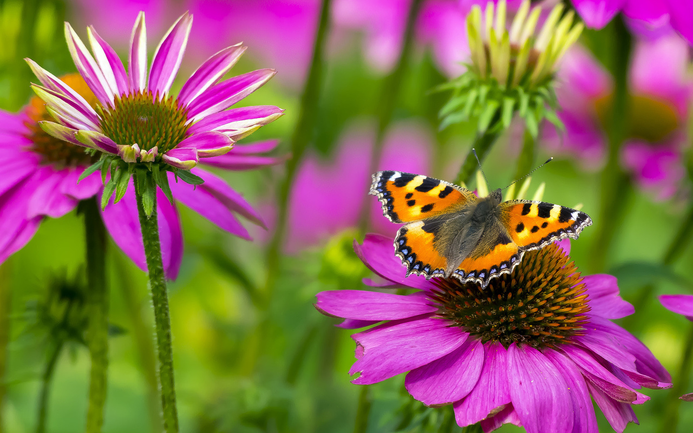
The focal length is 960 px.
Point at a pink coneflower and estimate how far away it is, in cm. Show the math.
Pixel: (502, 343)
Opposite edges: (316, 304), (668, 373)
Span in pixels = sqrt((668 - 316)^2 + (373 - 304)^2) = 359 px
True span ≈ 8.1 cm
Distance = focal length * true span / span in pixels = 960 * 8.1 / 359 = 21.7 cm
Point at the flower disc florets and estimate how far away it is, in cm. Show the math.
Pixel: (521, 302)
Opposite edges: (439, 312), (586, 295)
Span in pixels = sqrt((586 - 439)^2 + (312 - 295)^2) = 148 px
True span ≈ 3.5 cm
Distance = focal length * true span / span in pixels = 960 * 3.5 / 148 = 22.7 cm
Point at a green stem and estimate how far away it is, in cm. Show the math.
Pixel: (615, 139)
Opposite edges: (603, 270), (621, 19)
Span in pixels = sqrt((621 - 603)^2 + (270 - 19)^2) = 252 px
True span ≈ 8.1 cm
Distance = focal length * true span / span in pixels = 960 * 8.1 / 252 = 30.9 cm
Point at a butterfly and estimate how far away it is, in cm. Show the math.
Pixel: (467, 227)
Opposite edges: (384, 212), (575, 237)
Span in pixels = sqrt((575 - 384)^2 + (237 - 212)^2) = 193 px
True span ≈ 4.7 cm
Distance = focal length * true span / span in pixels = 960 * 4.7 / 193 = 23.4 cm
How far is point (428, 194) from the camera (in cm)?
24.2
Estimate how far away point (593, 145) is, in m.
0.406
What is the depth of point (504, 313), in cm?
22.5
